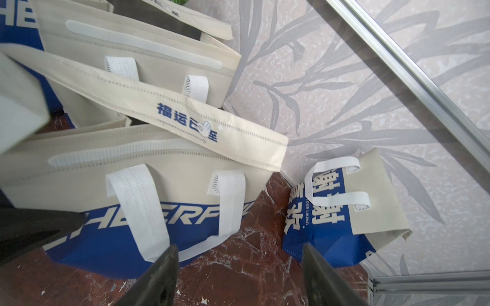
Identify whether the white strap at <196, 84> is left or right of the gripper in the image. Left.
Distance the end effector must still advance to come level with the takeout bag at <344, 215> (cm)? ~19.5 cm.
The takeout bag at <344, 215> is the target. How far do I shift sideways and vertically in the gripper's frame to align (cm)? Right by 20.7 cm; down by 16.6 cm.
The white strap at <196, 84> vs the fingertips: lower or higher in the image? Higher.
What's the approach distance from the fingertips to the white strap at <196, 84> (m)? ~0.177 m.
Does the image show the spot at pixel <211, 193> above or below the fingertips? Above.
